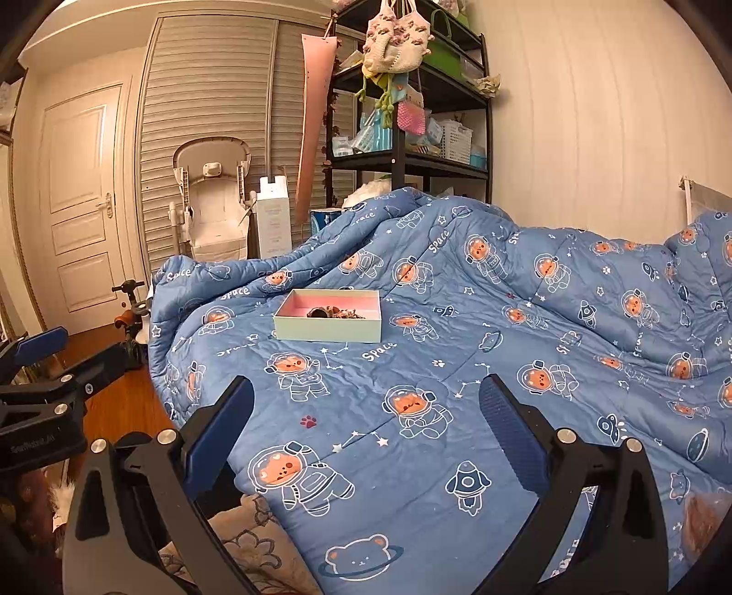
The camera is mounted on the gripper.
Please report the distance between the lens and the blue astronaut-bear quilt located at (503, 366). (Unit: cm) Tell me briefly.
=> The depth of the blue astronaut-bear quilt located at (503, 366) is 43.2 cm.
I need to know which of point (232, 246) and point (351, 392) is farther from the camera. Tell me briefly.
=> Between point (232, 246) and point (351, 392), the greater distance from the camera belongs to point (232, 246).
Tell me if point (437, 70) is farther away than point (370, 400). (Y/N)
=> Y
